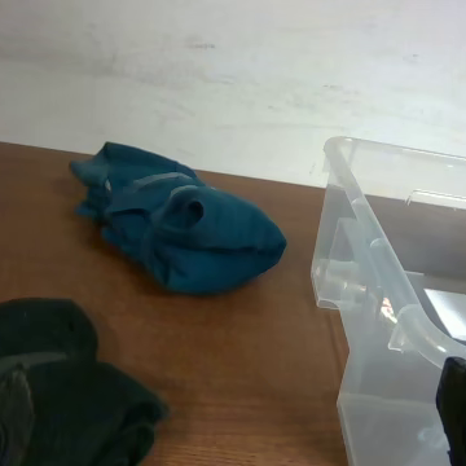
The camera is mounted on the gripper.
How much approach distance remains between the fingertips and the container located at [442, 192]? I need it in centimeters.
31.7 cm.

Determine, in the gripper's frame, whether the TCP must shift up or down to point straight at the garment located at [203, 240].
Down.

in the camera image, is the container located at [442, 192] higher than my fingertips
Yes.

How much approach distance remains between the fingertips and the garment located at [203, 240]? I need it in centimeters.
25.0 cm.

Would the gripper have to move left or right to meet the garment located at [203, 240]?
Left.

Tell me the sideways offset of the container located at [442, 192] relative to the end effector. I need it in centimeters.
Right by 19.9 cm.

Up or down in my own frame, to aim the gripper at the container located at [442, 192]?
Down.

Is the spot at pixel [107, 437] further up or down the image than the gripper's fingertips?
Down.

